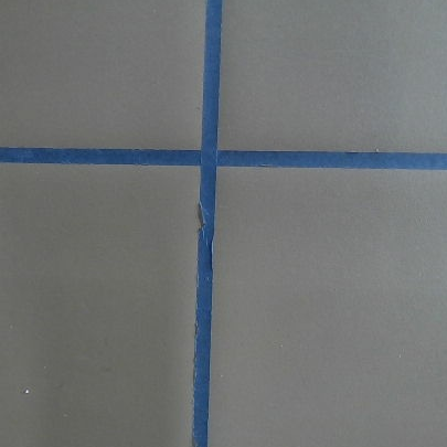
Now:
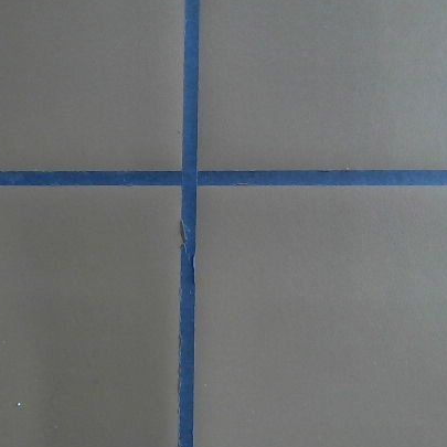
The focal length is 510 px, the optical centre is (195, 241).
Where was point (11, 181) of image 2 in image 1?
[20, 158]
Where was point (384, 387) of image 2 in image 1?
[409, 381]
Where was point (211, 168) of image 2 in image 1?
[232, 147]
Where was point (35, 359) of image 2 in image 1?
[44, 345]
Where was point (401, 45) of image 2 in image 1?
[438, 19]
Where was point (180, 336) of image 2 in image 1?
[196, 324]
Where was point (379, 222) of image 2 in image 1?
[409, 208]
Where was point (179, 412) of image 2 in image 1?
[194, 403]
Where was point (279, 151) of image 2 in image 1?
[305, 131]
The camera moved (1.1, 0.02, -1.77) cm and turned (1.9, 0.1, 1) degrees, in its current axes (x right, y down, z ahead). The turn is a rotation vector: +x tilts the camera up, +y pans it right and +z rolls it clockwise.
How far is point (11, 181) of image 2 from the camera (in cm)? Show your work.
Match in image 1: (20, 158)
Lens distortion: small
With the camera's turn undone = (20, 158) rotated by (-1.9, -0.1, -1) degrees = (19, 178)
Disparity in x = 19 - 11 = 8 px, too small to triangulate
Estimated depth ~ 35.3 cm
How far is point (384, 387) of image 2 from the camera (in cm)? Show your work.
Match in image 1: (409, 381)
Lens distortion: small
With the camera's turn undone = (409, 381) rotated by (-1.9, -0.1, -1) degrees = (413, 395)
Disparity in x = 413 - 384 = 29 px
Pixels from centre = 413 - 195 = 218 px
Depth = (focal length * move right - pixels from centre * move ahead) / disparity = (510 * 1.1 - 218 * (-1.77)) / 29 = (561 - (-385.86)) / 29 = 946.86 / 29 = 32.7 cm
